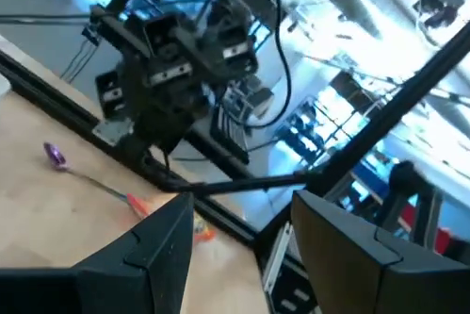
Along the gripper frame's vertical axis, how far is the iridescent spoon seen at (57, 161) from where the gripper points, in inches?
down 4.7in
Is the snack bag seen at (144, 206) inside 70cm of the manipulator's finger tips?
yes
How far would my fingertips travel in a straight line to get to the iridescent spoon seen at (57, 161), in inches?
about 16.6in
